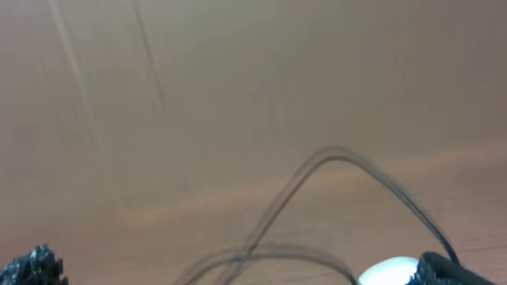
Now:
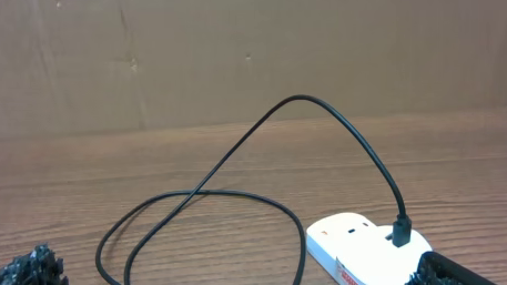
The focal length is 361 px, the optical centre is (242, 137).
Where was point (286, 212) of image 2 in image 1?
[340, 271]
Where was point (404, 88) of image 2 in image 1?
[443, 124]
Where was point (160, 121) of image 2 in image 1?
[205, 186]
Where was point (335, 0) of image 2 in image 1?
[358, 51]
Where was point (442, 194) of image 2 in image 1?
[504, 236]
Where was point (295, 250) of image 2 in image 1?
out of view
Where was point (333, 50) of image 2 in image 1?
[363, 98]
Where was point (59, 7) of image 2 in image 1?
[105, 95]
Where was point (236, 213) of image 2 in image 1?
[289, 276]
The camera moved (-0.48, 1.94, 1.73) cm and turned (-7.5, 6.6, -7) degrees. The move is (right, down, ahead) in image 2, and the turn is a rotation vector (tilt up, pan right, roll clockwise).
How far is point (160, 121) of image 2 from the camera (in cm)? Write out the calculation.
Match in image 1: (205, 186)
Lens distortion: small
With the camera's turn undone = (205, 186) rotated by (7.5, -6.6, 7) degrees = (160, 132)
Parallax in y = 132 − 121 = 11 px
Pixels from centre = 132 − 137 = -5 px
Depth = (focal length × move down − pixels from centre × move ahead) / parallax = (361 × 1.94 − (-5) × 1.73) / 11 = (700.34 − (-8.65)) / 11 = 708.99 / 11 = 64.5 cm
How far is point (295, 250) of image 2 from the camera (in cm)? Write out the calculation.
Match in image 1: out of view, so can't triangulate
Estimated depth ≈ 34.9 cm
